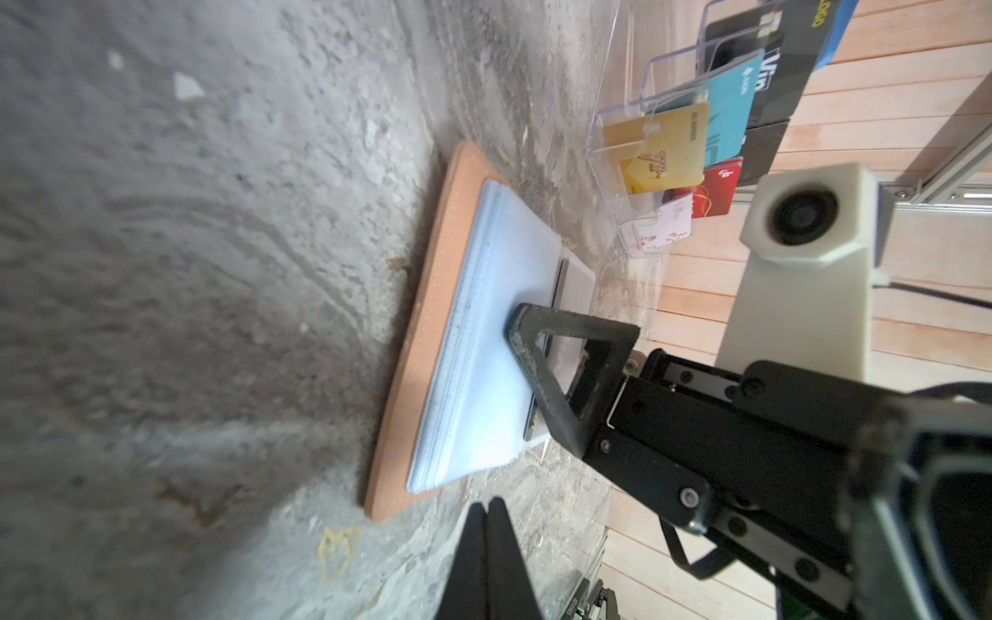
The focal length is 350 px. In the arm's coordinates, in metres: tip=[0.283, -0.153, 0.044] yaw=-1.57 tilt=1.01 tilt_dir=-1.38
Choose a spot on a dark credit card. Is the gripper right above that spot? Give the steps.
Dark credit card: pixel (558, 290)
Where the gripper would land: (411, 482)
Error right in the image ~ 0.095 m
Error up in the image ~ 0.039 m
Image right, in the arm's axes = (cos(yaw), sin(yaw)) = (cos(-1.57), sin(-1.57)) = (0.001, -1.000)
Image up, in the arm's axes = (-sin(yaw), cos(yaw)) = (1.000, 0.001)
Move = error right * image right + error up * image up = 0.095 * (0.001, -1.000) + 0.039 * (1.000, 0.001) = (0.039, -0.095) m
Goal = tip + move = (0.283, -0.153) + (0.039, -0.095) = (0.322, -0.248) m
Length of the move = sqrt(0.039**2 + (-0.095)**2) = 0.103 m
Lined up (within 0.02 m)? 0.103 >= 0.02, so no
